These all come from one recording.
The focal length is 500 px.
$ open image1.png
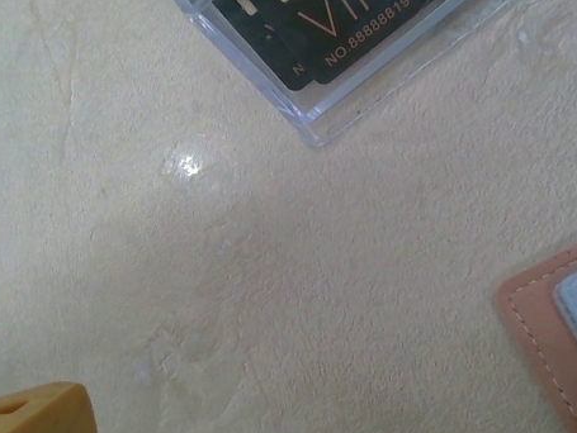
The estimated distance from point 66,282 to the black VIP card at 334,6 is 4.9 in.
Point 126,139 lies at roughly 6.8 in from the camera.
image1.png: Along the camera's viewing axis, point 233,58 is 4.7 in out.
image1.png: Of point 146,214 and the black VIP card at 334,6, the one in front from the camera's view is the black VIP card at 334,6.
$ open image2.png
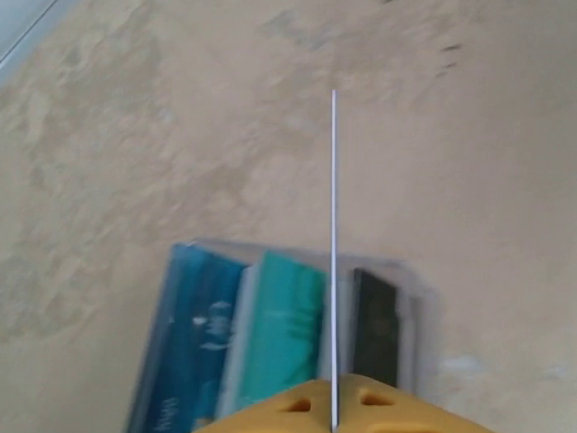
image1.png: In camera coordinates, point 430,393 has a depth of 4.3 in.
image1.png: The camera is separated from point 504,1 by 4.7 in.
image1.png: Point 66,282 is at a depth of 6.8 in.
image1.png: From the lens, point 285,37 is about 4.7 in away.
